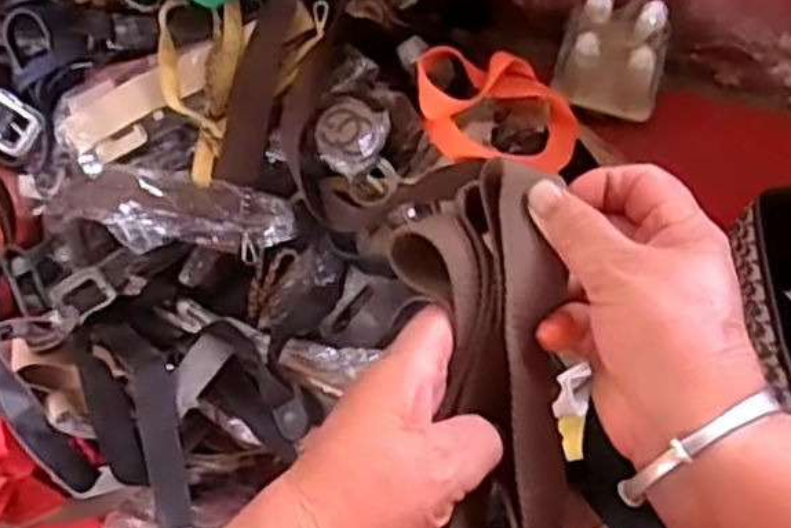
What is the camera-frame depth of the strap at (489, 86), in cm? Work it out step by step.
Edges: (420, 112), (573, 112)
Actual span across the line of sight ≈ 14.6 cm
Span in pixels = 573 − 420 = 153 px
Focal length ≈ 880 px
Depth = focal length × actual span / span in pixels = 880 × 14.6 / 153 = 84.0 cm
